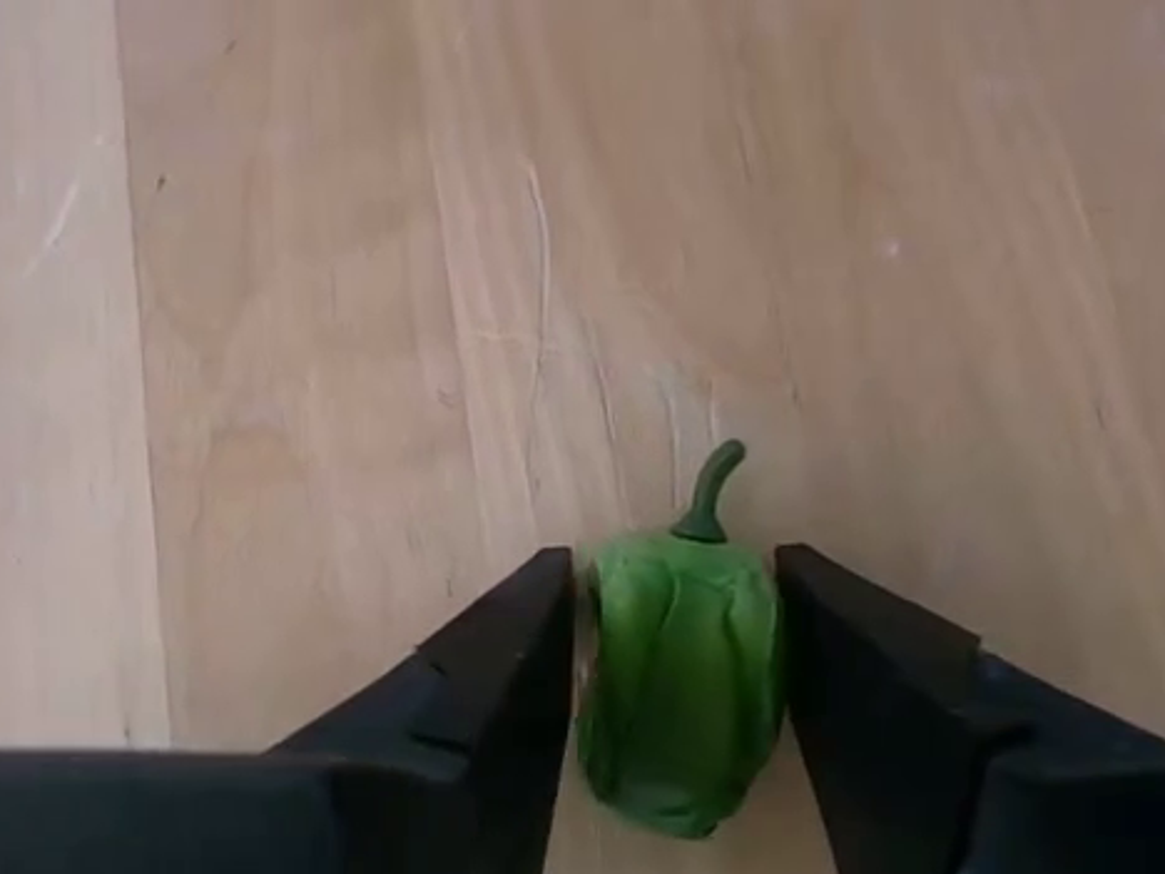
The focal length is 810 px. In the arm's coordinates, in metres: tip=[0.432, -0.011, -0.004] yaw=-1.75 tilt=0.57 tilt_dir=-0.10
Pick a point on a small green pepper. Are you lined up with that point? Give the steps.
Small green pepper: pixel (678, 686)
Going straight down, the gripper lands at: (679, 597)
Offset right in the picture ≈ -0.001 m
Offset up in the picture ≈ -0.010 m
Picture right, in the arm's axes = (cos(yaw), sin(yaw)) = (cos(-1.75), sin(-1.75)) = (-0.178, -0.984)
Picture up, in the arm's axes = (-sin(yaw), cos(yaw)) = (0.984, -0.178)
Move = offset right × picture right + offset up × picture up = -0.001 × (-0.178, -0.984) + (-0.010) × (0.984, -0.178) = (-0.010, 0.003) m
Goal = tip + move = (0.432, -0.011) + (-0.010, 0.003) = (0.422, -0.008) m
Length of the move = √((-0.010)² + 0.003²) = 0.010 m
Lined up (within 0.02 m)? 0.010 < 0.02, so yes
